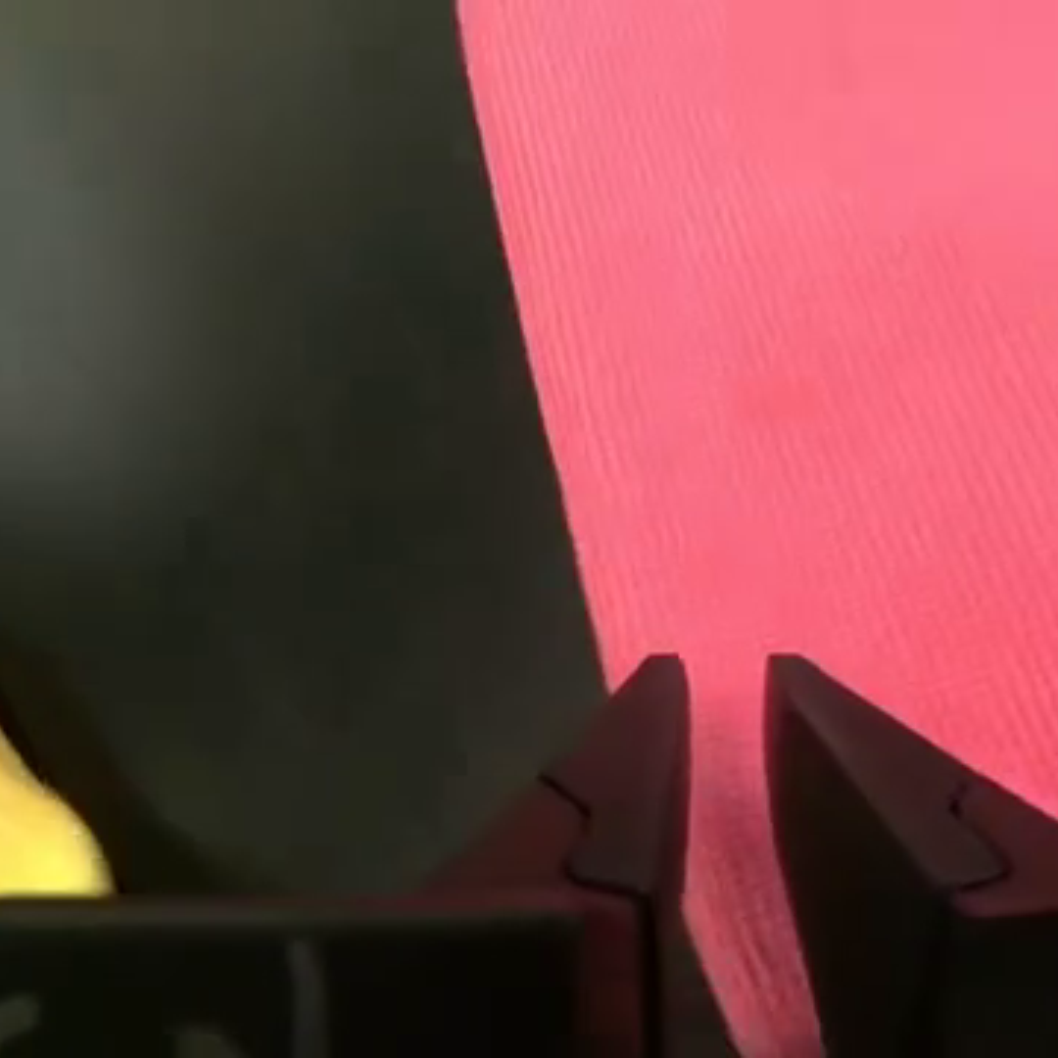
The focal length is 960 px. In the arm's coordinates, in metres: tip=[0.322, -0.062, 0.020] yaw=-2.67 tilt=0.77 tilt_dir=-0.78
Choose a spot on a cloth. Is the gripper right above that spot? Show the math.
Cloth: at (1047, 295)
Going straight down, the gripper lands at: (765, 737)
Offset right in the image ≈ 0.045 m
Offset up in the image ≈ 0.060 m
Image right, in the arm's axes = (cos(yaw), sin(yaw)) = (cos(-2.67), sin(-2.67)) = (-0.891, -0.454)
Image up, in the arm's axes = (-sin(yaw), cos(yaw)) = (0.454, -0.891)
Move = offset right × image right + offset up × image up = 0.045 × (-0.891, -0.454) + 0.060 × (0.454, -0.891) = (-0.013, -0.074) m
Goal = tip + move = (0.322, -0.062) + (-0.013, -0.074) = (0.309, -0.136) m
Distance to move = √((-0.013)² + (-0.074)²) = 0.075 m
Lined up (within 0.02 m)? 0.075 ≥ 0.02, so no
